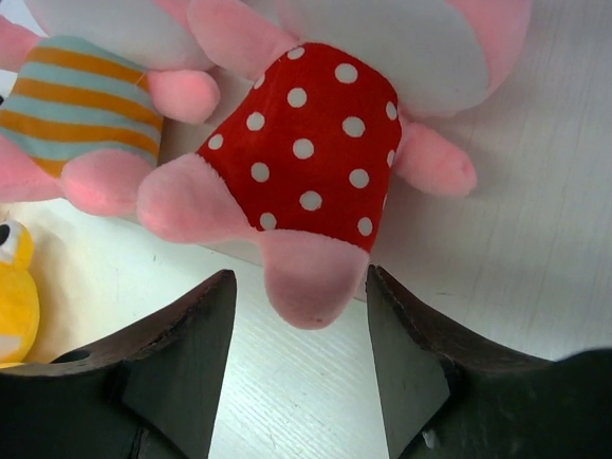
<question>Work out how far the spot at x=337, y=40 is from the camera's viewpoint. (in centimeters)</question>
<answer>15.2 cm</answer>
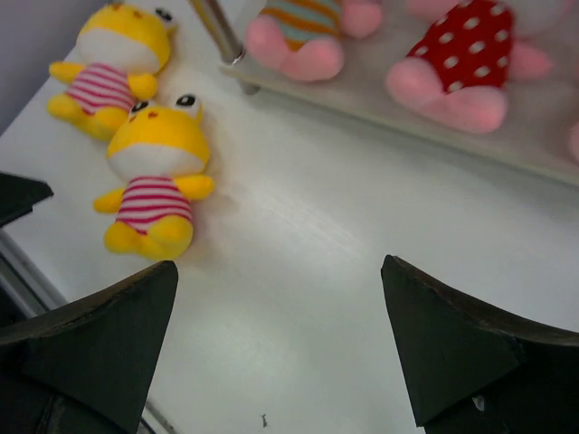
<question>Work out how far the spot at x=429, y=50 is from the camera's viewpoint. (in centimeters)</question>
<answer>28.0 cm</answer>
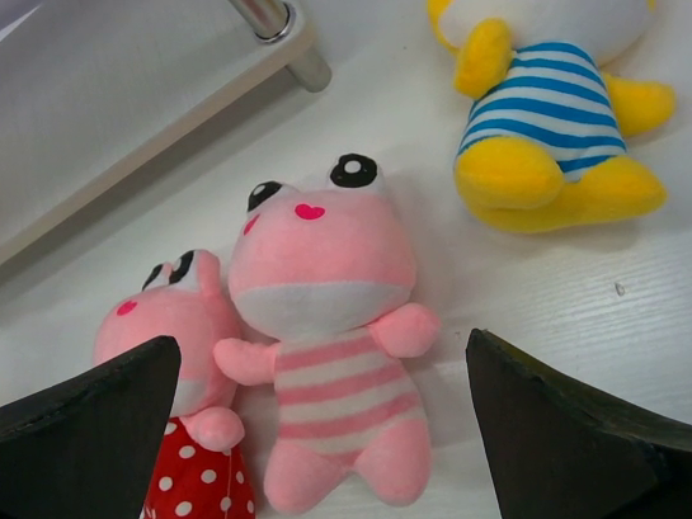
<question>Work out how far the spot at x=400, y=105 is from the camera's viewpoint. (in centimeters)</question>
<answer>35.4 cm</answer>
